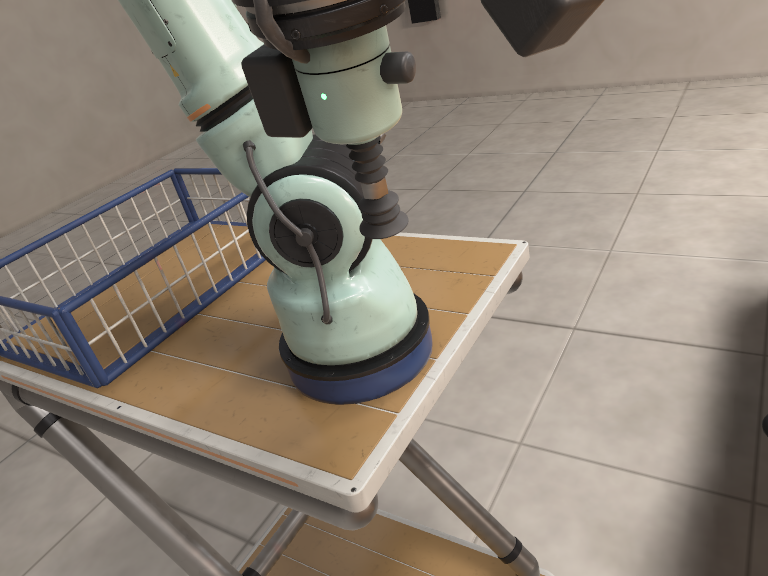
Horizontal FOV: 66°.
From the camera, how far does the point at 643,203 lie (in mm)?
2913

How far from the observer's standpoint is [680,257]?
2443 millimetres

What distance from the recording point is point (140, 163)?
18.551ft

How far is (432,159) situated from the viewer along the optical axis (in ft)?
13.510

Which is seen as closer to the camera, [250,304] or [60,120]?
[250,304]

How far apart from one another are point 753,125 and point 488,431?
2.822 metres

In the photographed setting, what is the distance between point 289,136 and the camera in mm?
259

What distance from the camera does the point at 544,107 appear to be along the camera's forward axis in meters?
4.602

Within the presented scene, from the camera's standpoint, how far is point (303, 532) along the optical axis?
1495 millimetres

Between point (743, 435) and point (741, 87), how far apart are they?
334.6 cm

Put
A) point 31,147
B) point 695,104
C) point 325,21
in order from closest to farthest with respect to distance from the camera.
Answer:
point 325,21 → point 695,104 → point 31,147

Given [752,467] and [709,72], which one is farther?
[709,72]

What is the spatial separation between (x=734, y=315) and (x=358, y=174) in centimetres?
219.2

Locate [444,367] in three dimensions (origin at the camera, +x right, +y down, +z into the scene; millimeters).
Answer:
(65, 86, 633)

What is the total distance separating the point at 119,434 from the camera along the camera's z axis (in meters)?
0.724

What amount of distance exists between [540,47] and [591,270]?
2472 millimetres

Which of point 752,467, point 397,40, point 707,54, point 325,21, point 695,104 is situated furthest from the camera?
point 397,40

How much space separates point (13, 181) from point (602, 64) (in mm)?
4796

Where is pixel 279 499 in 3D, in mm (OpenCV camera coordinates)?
(-105, 212, 587)

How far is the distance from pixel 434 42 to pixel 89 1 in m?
3.021

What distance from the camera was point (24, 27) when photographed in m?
4.661

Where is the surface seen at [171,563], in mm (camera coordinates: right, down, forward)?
(-606, 786, 1671)

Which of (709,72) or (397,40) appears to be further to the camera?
(397,40)
